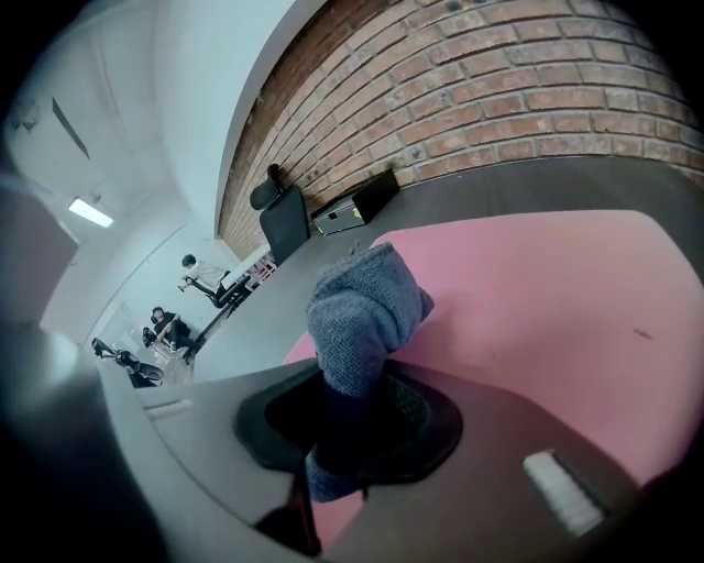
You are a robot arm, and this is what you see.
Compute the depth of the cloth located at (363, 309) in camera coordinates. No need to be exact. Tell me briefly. The cloth located at (363, 309) is at a depth of 8 cm.
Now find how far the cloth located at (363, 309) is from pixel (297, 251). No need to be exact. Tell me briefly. The vector from pixel (297, 251) to the cloth located at (363, 309) has a length of 55 cm.
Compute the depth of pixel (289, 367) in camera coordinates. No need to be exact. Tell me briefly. Pixel (289, 367) has a depth from the camera of 8 cm.
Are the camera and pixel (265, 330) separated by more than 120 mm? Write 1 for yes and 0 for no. 1
